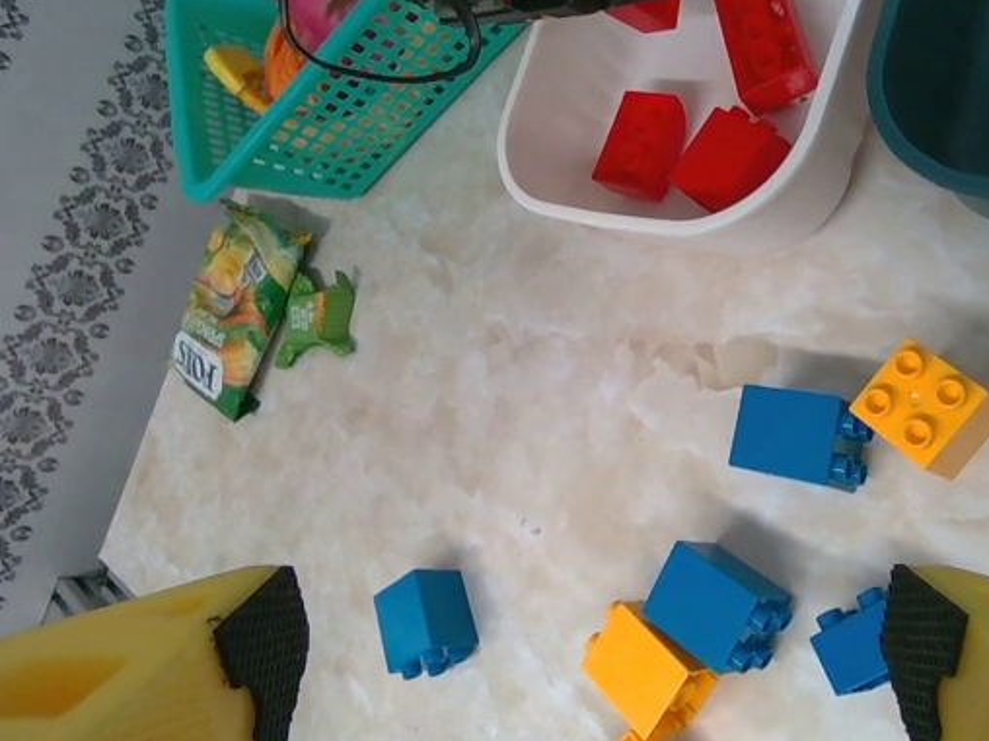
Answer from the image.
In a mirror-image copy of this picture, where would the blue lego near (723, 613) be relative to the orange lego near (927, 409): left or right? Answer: right
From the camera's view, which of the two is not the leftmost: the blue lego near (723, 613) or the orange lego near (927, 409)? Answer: the orange lego
